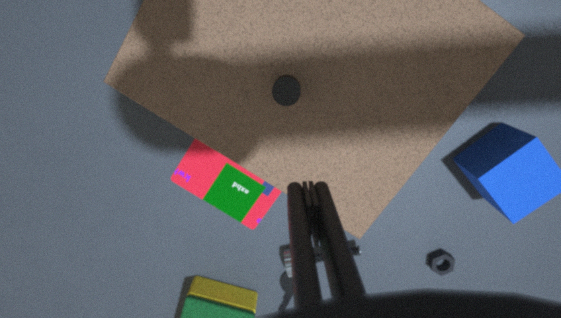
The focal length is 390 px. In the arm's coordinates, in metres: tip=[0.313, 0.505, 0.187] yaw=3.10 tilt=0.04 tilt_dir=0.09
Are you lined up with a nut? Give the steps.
Nut: at (444, 266)
Spot straight below the gripper: (300, 118)
Error right in the image ~ 0.130 m
Error up in the image ~ -0.147 m
Image right, in the arm's axes = (cos(yaw), sin(yaw)) = (cos(3.10), sin(3.10)) = (-0.999, 0.042)
Image up, in the arm's axes = (-sin(yaw), cos(yaw)) = (-0.042, -0.999)
Move = error right * image right + error up * image up = 0.130 * (-0.999, 0.042) + (-0.147) * (-0.042, -0.999) = (-0.124, 0.152) m
Goal = tip + move = (0.313, 0.505) + (-0.124, 0.152) = (0.189, 0.657) m
Length of the move = sqrt((-0.124)**2 + 0.152**2) = 0.196 m
Lined up (within 0.02 m)? 0.196 >= 0.02, so no
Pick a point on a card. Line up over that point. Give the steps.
Card: at (225, 184)
Spot straight below the gripper: (300, 118)
Error right in the image ~ -0.063 m
Error up in the image ~ -0.068 m
Image right, in the arm's axes = (cos(yaw), sin(yaw)) = (cos(3.10), sin(3.10)) = (-0.999, 0.042)
Image up, in the arm's axes = (-sin(yaw), cos(yaw)) = (-0.042, -0.999)
Move = error right * image right + error up * image up = -0.063 * (-0.999, 0.042) + (-0.068) * (-0.042, -0.999) = (0.066, 0.065) m
Goal = tip + move = (0.313, 0.505) + (0.066, 0.065) = (0.379, 0.570) m
Length of the move = sqrt(0.066**2 + 0.065**2) = 0.093 m
Lined up to begin with (within 0.02 m)? 0.093 >= 0.02, so no
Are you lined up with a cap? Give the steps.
Cap: at (286, 90)
Spot straight below the gripper: (300, 118)
Error right in the image ~ -0.008 m
Error up in the image ~ 0.022 m
Image right, in the arm's axes = (cos(yaw), sin(yaw)) = (cos(3.10), sin(3.10)) = (-0.999, 0.042)
Image up, in the arm's axes = (-sin(yaw), cos(yaw)) = (-0.042, -0.999)
Move = error right * image right + error up * image up = -0.008 * (-0.999, 0.042) + 0.022 * (-0.042, -0.999) = (0.007, -0.022) m
Goal = tip + move = (0.313, 0.505) + (0.007, -0.022) = (0.320, 0.483) m
Length of the move = sqrt(0.007**2 + (-0.022)**2) = 0.023 m
Lined up (within 0.02 m)? 0.023 >= 0.02, so no
